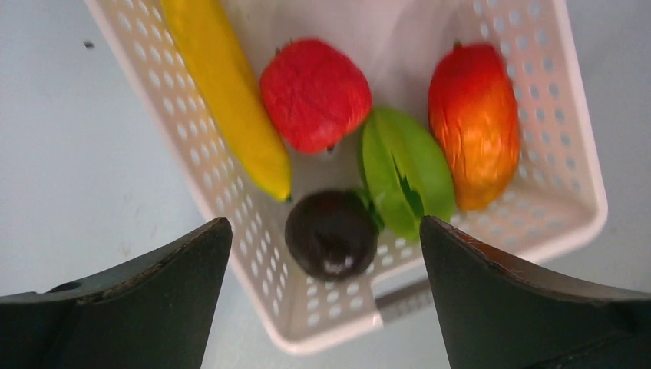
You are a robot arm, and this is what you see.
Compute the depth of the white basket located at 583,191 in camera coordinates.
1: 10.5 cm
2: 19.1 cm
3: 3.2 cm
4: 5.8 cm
2: 19.1 cm
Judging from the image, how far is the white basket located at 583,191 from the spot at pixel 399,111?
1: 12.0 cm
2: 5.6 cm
1: 12.0 cm
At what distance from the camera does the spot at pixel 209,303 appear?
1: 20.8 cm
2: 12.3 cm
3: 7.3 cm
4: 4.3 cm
2: 12.3 cm
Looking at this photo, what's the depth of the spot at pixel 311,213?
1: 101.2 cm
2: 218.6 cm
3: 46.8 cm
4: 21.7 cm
4: 21.7 cm
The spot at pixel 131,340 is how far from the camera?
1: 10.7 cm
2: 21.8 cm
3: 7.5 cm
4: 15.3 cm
3: 7.5 cm
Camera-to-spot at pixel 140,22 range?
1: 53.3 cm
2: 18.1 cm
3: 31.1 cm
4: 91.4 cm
2: 18.1 cm
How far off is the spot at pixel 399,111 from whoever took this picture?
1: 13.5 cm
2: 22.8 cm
2: 22.8 cm
